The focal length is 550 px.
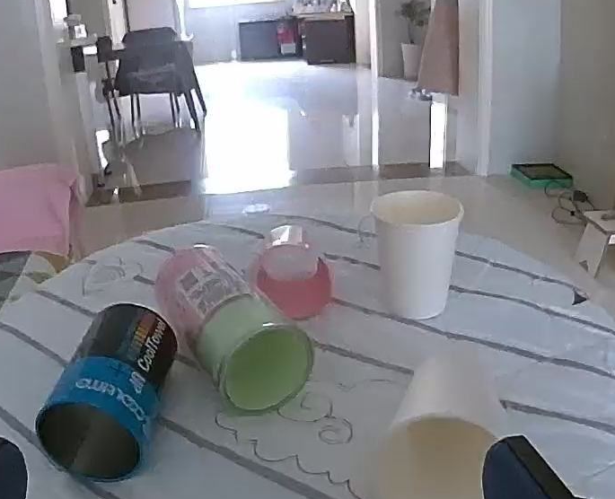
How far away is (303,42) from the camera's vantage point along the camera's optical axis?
16.968 feet

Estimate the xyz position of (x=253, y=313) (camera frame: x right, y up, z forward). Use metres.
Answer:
(-0.034, -0.040, 0.344)

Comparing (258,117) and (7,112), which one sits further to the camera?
(258,117)

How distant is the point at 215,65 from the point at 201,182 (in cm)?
247.7

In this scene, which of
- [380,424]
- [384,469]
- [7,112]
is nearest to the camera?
[384,469]

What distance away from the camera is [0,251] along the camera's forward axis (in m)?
1.37

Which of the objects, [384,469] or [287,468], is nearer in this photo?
[384,469]

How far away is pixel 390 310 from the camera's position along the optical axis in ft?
1.49

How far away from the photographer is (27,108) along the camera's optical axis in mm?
2458

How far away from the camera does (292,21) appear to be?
5155 millimetres

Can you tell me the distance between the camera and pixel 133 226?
100.55 inches

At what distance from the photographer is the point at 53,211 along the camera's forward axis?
4.579ft

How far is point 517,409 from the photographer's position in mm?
338

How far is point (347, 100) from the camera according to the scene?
435.9 cm

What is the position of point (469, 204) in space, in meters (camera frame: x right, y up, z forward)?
(0.797, 0.227, 2.639)

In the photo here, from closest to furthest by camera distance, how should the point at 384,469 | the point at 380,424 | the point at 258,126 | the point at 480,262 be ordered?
the point at 384,469 < the point at 380,424 < the point at 480,262 < the point at 258,126

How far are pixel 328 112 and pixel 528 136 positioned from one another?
1680 mm

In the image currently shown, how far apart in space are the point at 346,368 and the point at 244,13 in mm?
5338

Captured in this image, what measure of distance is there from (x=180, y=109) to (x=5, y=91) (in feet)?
6.73

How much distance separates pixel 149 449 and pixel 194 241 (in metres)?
0.30

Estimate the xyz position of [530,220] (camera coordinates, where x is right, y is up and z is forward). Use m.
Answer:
(1.043, 0.145, 2.436)

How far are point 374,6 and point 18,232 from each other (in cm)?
422.4
